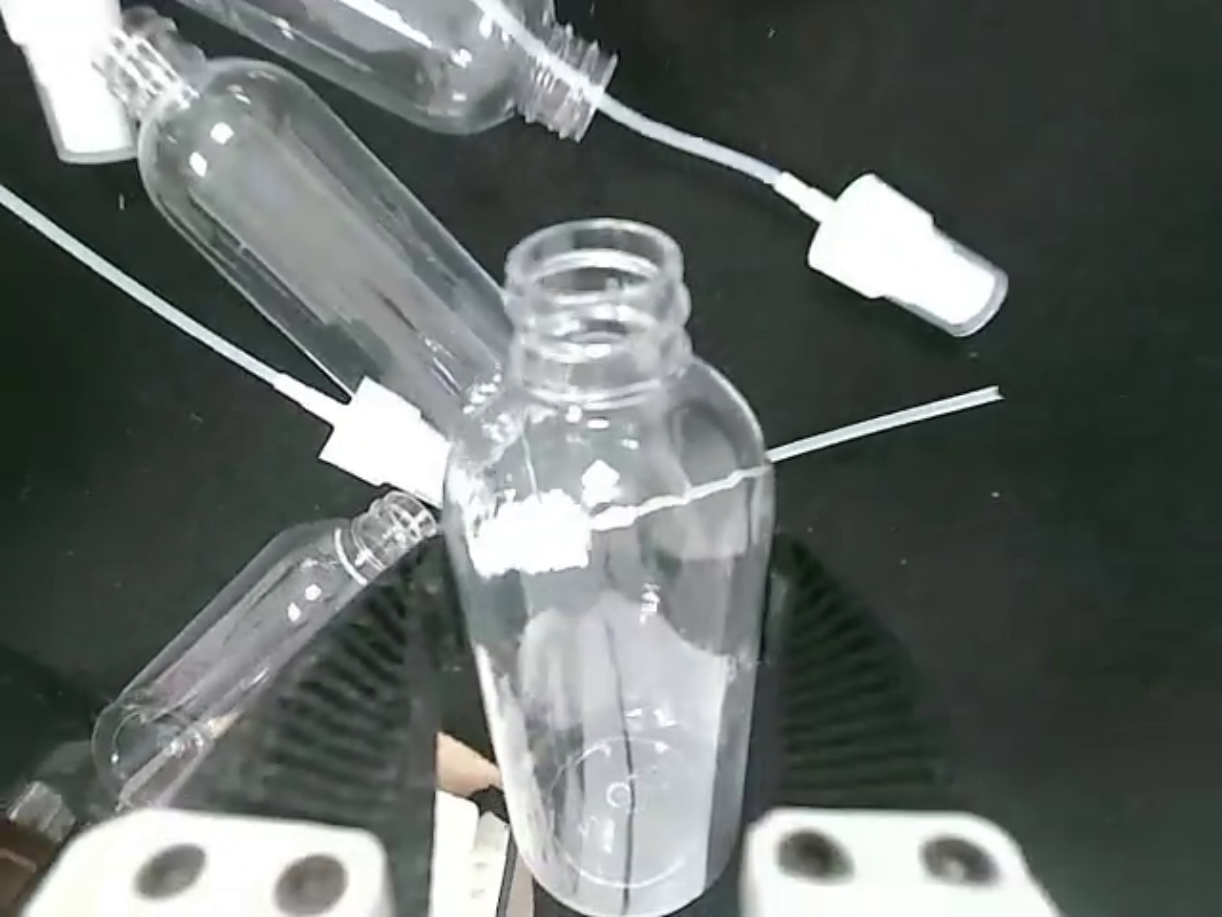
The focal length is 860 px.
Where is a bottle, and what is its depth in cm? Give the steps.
Position in the image: (608, 514)
Edges: (455, 568), (766, 568)
Size in pixels = 766 - 455 = 311 px
True size ~ 4.2 cm
Depth = focal length * true size / size in pixels = 860 * 4.2 / 311 = 11.6 cm
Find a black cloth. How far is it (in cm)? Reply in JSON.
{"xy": [1033, 539], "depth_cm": 24.3}
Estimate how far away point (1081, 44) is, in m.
0.198
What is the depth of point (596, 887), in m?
0.137
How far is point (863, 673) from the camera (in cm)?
10.2
